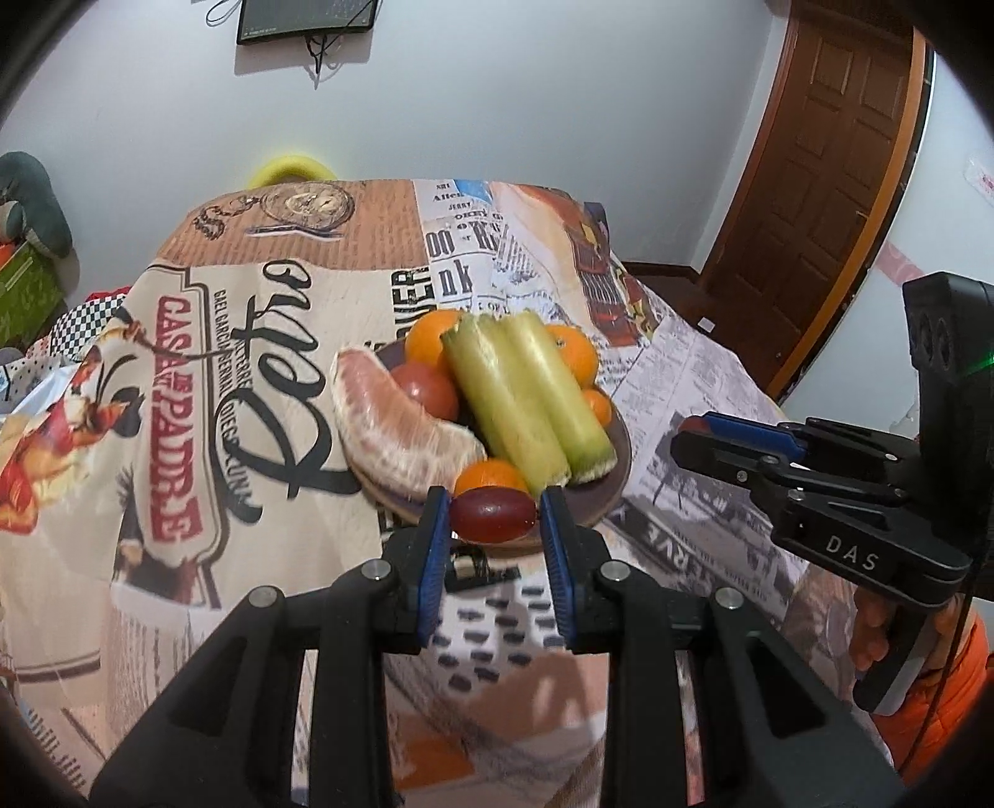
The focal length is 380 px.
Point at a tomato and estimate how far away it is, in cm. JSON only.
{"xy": [426, 388], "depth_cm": 21.1}
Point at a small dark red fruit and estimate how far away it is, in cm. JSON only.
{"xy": [493, 514], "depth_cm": 11.1}
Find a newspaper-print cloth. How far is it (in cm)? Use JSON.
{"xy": [261, 347], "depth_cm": 25.7}
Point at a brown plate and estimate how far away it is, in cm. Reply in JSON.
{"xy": [612, 490], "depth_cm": 21.7}
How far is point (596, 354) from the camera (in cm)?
27.6
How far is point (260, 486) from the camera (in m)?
0.188
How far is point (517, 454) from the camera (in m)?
0.195
